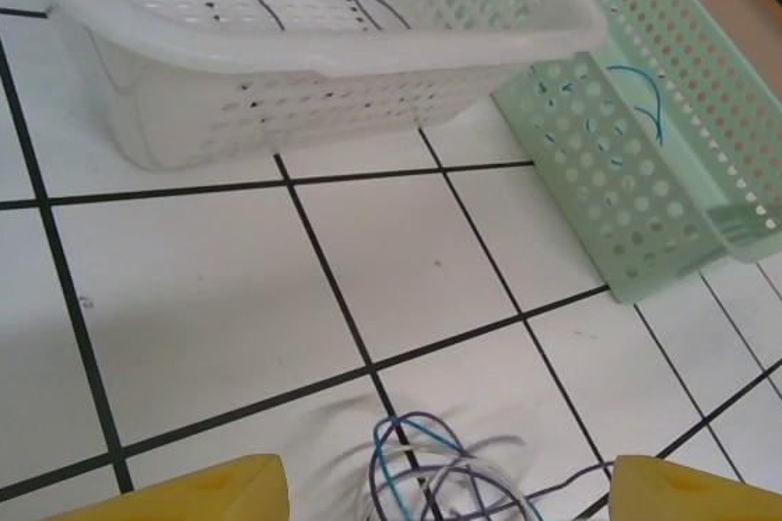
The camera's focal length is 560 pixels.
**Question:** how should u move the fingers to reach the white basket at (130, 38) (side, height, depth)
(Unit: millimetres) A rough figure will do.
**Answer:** 77 to the left, 65 up, 75 forward

